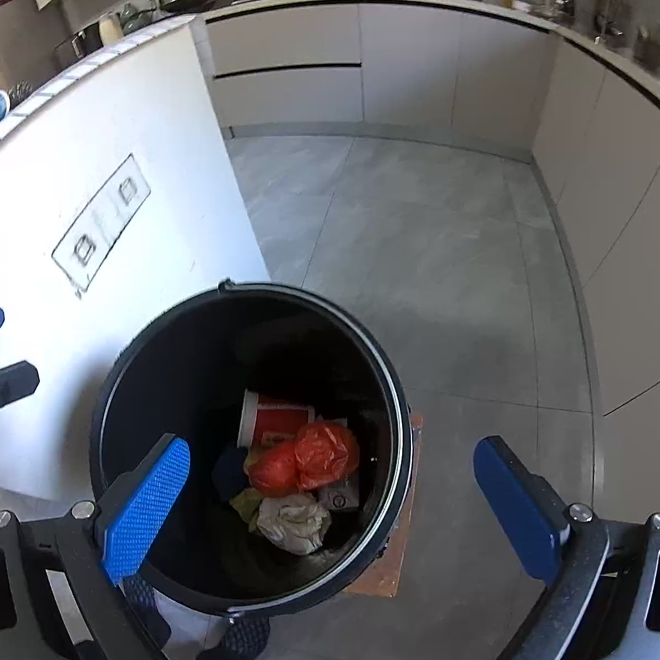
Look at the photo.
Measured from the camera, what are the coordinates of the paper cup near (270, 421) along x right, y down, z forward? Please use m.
(-0.063, 0.086, 0.347)
